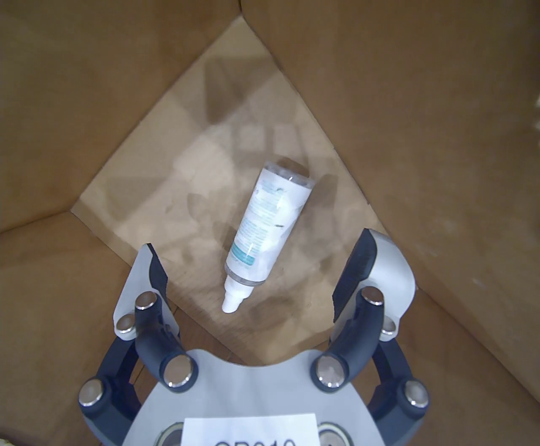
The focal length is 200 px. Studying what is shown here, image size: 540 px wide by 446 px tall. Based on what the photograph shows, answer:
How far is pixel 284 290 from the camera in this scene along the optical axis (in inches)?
8.39

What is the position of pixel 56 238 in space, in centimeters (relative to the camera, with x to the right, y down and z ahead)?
(-18.0, 1.5, 16.2)

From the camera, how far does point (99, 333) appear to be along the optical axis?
147mm

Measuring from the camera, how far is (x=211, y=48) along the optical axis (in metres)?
0.140

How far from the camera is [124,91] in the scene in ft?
0.360

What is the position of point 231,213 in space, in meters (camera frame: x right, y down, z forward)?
(-0.034, -0.006, 0.185)

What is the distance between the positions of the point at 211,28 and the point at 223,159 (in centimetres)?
8.6

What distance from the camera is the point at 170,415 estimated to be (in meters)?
0.048

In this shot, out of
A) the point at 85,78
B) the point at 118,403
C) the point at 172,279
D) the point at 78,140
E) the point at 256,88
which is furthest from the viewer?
the point at 172,279

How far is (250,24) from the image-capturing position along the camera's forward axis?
0.130m

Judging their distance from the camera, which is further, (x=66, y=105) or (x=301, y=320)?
(x=301, y=320)

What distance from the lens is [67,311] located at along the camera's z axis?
139 millimetres

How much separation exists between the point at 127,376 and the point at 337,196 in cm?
17.5

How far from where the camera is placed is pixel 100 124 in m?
0.118

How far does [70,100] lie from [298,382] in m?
0.143

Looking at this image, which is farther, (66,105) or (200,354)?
(66,105)

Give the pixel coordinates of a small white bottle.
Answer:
[271,219]

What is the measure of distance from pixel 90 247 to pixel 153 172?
95 millimetres
